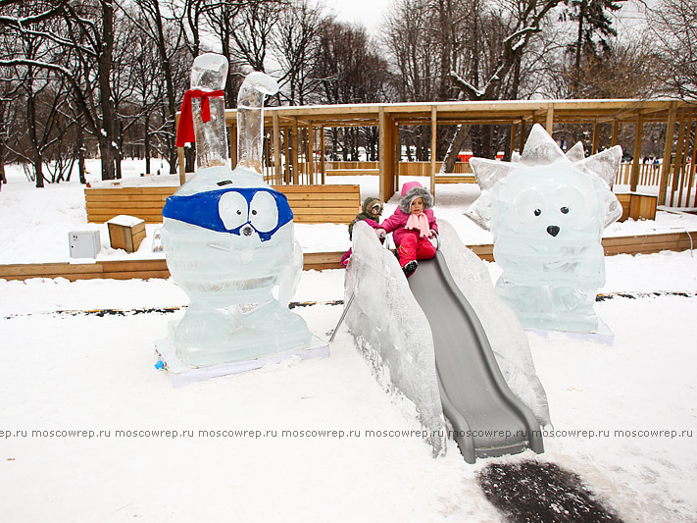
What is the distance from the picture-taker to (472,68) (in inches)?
988

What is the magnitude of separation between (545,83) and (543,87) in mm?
213

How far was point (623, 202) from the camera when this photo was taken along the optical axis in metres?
9.98

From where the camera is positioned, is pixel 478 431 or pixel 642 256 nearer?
pixel 478 431

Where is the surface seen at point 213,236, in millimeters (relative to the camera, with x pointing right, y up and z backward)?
(-1005, 182, -3555)

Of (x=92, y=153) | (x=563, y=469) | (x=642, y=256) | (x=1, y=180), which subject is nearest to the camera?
(x=563, y=469)

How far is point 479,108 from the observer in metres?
11.3

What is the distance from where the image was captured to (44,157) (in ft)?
82.0

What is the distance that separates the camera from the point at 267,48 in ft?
80.5

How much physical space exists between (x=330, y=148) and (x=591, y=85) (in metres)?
23.6

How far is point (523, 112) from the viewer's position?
1266 centimetres

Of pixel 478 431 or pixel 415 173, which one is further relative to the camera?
pixel 415 173

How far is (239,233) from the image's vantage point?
11.7 feet

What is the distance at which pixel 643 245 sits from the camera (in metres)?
7.93

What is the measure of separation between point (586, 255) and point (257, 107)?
3.13 metres

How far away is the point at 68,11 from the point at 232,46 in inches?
502

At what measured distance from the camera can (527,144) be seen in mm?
4561

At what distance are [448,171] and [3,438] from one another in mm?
20646

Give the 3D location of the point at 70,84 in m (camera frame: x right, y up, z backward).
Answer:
(-12.22, 7.74, -20.88)

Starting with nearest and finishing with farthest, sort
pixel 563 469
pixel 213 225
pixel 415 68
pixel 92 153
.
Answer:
pixel 563 469
pixel 213 225
pixel 415 68
pixel 92 153

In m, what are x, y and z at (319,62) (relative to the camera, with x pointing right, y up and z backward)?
(-1.78, 12.02, -29.06)

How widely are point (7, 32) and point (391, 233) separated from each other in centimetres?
1715

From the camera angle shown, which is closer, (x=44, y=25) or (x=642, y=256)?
(x=642, y=256)
